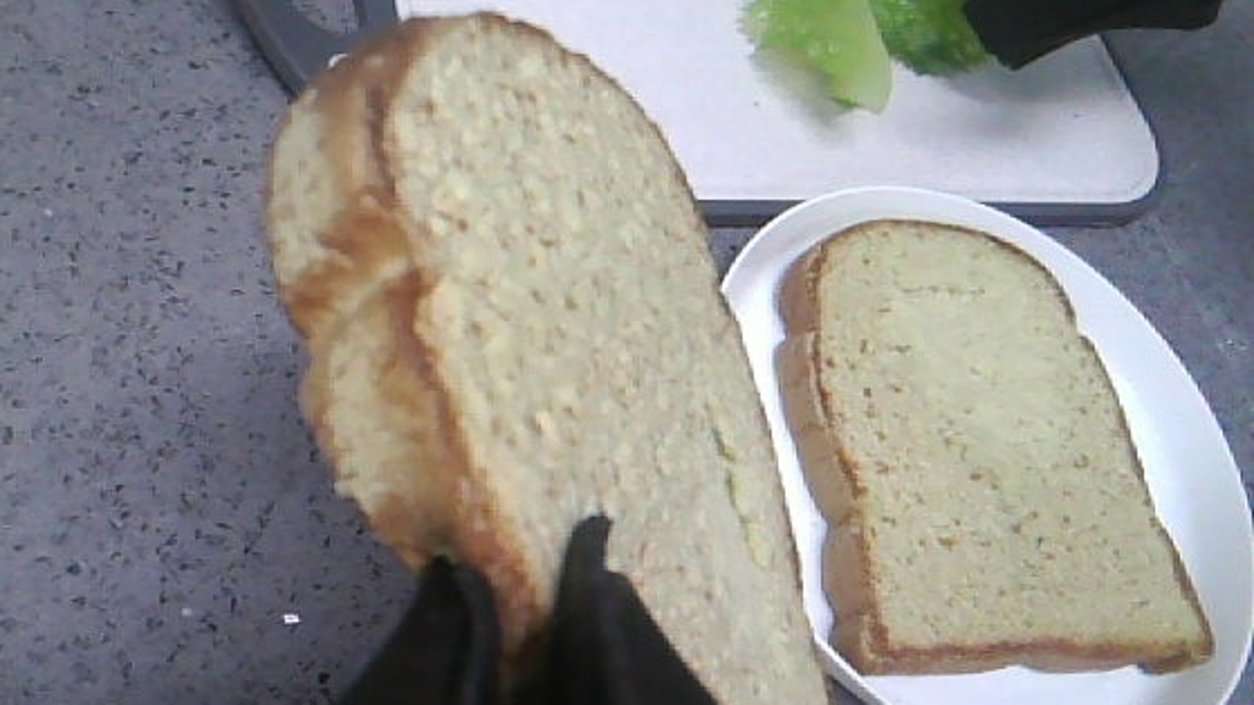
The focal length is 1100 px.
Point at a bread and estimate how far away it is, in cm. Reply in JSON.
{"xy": [997, 537], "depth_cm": 30.7}
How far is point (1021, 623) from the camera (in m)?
0.30
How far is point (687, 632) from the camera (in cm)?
14.3
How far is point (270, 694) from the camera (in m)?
0.25
